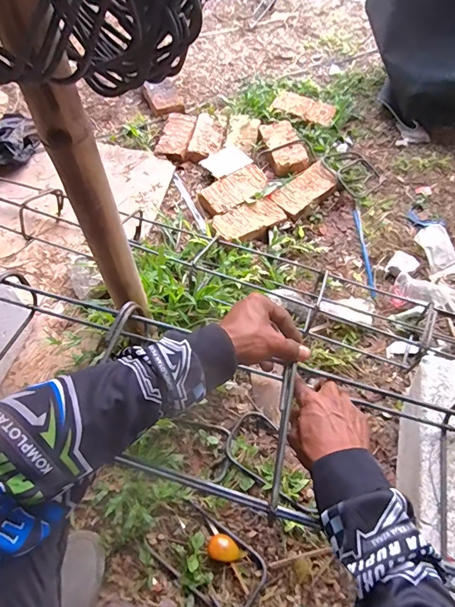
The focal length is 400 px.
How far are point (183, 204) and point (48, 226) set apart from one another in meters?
0.320

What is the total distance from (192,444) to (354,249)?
0.537 m

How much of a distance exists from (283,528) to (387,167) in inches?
33.25

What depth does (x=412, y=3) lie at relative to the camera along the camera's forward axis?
2.929 feet

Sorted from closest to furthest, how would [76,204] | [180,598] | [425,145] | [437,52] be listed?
[76,204] → [180,598] → [437,52] → [425,145]

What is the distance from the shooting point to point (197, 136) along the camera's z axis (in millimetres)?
1040

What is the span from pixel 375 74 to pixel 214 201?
0.691m

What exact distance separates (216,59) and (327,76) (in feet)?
1.135

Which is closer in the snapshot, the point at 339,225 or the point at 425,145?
the point at 339,225

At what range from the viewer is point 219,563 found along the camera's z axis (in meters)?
0.605

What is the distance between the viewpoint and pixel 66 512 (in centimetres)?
33.6

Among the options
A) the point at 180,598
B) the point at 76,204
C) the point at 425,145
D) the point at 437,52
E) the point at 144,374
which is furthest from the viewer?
the point at 425,145

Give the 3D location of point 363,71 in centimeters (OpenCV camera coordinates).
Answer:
(40.3, -68.9, 119.1)

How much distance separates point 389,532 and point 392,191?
833 mm

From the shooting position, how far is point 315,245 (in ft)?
2.906

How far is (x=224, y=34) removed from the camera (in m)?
1.318

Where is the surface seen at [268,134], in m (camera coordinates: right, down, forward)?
(0.107, -0.436, 1.035)

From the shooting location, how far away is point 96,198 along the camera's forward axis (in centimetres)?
47.0

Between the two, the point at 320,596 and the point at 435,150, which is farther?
the point at 435,150

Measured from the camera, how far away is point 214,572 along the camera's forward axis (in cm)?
59.9

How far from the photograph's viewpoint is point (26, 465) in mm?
281

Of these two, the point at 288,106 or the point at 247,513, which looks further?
the point at 288,106

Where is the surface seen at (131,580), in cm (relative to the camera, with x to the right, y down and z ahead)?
(-14.4, 41.7, 58.7)
